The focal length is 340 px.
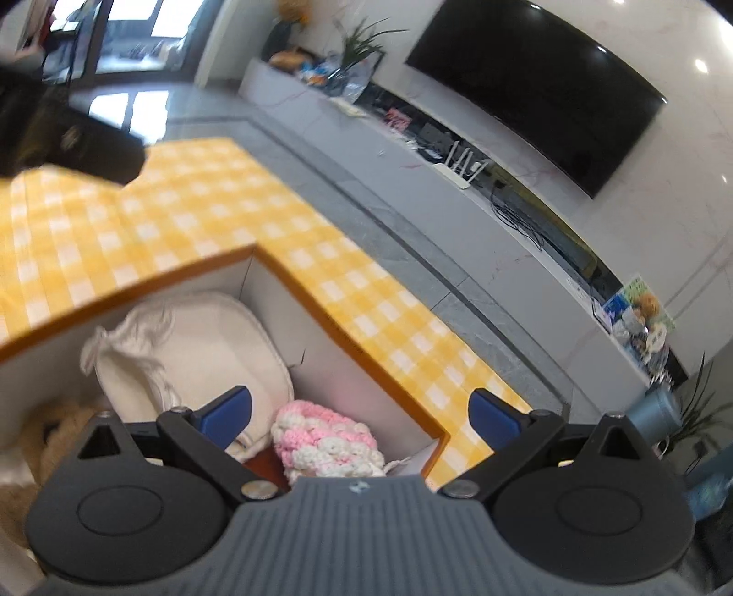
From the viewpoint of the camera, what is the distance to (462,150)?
1.609 m

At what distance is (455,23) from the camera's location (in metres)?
1.260

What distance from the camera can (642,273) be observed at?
1307 mm

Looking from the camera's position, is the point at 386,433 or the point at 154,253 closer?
the point at 386,433

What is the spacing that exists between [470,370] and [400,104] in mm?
1811

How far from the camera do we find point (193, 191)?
0.443m

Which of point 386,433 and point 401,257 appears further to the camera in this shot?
point 401,257

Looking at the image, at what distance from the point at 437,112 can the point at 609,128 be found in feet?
3.068

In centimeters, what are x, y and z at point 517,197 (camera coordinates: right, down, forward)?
(81.2, -57.5, 159.1)

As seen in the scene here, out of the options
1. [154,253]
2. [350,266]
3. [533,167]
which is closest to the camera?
[154,253]

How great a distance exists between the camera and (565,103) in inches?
45.90

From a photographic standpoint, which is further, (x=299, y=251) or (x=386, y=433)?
(x=299, y=251)

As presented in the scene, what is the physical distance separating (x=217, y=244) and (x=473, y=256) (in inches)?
55.08

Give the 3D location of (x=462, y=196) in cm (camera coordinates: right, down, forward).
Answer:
(47.4, -52.7, 151.0)

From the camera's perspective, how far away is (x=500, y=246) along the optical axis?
1.492 meters

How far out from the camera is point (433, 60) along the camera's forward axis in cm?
142.2

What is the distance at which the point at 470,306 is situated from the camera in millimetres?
1447

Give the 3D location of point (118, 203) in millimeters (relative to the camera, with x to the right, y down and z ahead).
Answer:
(-320, -138, 355)

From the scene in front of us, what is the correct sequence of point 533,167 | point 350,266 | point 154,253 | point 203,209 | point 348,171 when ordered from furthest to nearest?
point 348,171, point 533,167, point 350,266, point 203,209, point 154,253

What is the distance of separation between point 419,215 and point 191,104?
1.558 m

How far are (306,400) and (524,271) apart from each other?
1.449m

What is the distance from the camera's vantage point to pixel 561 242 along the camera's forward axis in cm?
154.1

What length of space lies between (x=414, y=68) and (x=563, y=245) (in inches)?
48.26
